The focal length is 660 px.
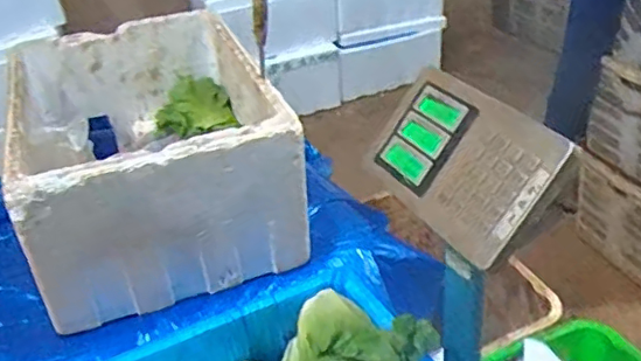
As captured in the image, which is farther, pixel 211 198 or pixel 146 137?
pixel 146 137

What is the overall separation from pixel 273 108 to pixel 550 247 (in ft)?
4.416

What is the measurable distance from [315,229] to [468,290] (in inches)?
18.74

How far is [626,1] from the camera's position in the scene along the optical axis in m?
1.618

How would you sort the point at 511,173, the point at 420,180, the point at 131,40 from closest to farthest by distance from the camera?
the point at 511,173 → the point at 420,180 → the point at 131,40

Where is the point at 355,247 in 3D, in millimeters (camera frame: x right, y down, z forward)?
(63, 120, 1195)

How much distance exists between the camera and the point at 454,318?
0.860 metres

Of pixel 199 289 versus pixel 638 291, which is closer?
pixel 199 289

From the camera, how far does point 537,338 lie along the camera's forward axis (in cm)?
144.6

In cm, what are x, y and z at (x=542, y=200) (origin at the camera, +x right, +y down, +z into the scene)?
(20.9, 1.9, 62.2)

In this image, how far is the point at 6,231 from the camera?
4.248ft

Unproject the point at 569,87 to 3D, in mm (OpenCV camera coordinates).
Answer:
(696, -261, 1840)

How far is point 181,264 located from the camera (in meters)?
1.059

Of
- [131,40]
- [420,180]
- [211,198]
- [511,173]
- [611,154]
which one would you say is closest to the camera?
[511,173]

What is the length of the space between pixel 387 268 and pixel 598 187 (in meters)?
1.051

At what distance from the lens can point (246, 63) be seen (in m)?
1.140

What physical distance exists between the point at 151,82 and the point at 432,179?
905 mm

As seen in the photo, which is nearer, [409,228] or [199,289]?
[199,289]

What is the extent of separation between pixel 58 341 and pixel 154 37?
0.670m

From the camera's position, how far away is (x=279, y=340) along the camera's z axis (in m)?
0.939

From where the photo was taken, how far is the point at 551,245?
2110 millimetres

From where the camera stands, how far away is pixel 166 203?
1.000 metres

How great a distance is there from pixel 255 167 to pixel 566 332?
2.795 feet
